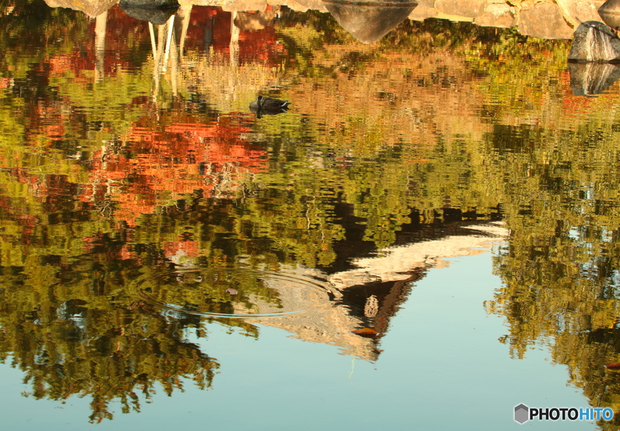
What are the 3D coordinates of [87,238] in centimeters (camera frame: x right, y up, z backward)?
(-180, -19, -695)

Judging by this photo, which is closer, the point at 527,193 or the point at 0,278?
the point at 0,278

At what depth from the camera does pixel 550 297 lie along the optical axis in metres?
6.28

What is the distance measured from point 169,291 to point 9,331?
110 centimetres

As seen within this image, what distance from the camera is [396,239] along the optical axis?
7457mm

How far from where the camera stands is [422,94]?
1516cm

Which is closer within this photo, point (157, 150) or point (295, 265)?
point (295, 265)

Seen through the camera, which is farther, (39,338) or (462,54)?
(462,54)

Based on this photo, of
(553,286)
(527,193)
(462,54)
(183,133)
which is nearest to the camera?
(553,286)

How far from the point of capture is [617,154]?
11141 millimetres

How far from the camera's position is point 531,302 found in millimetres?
6176

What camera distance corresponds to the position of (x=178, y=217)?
7633mm

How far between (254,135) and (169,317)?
5.81 metres

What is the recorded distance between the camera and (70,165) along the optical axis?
9.19 meters

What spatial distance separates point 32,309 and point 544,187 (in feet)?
19.1

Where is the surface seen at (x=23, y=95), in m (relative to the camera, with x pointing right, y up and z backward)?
(-4.26, 1.78, -12.77)

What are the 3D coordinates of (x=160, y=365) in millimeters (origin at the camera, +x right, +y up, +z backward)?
(-862, -864, -4945)

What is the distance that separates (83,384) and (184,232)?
8.53 feet

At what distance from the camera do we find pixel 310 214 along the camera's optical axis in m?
8.00

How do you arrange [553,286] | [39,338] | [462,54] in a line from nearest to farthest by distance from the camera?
[39,338]
[553,286]
[462,54]

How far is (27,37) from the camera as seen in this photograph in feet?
64.2

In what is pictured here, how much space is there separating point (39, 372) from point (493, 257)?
3858 mm

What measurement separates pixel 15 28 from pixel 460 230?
16.6m
